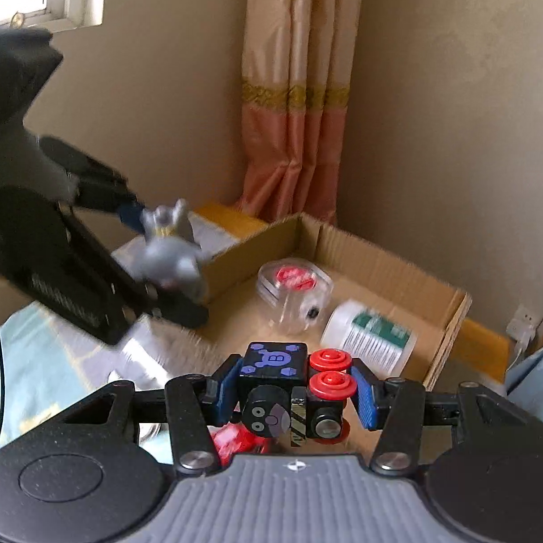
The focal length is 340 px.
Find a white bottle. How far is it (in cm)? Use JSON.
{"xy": [356, 329], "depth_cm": 29.8}
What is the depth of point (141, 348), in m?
0.276
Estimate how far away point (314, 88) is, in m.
0.626
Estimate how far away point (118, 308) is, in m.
0.124
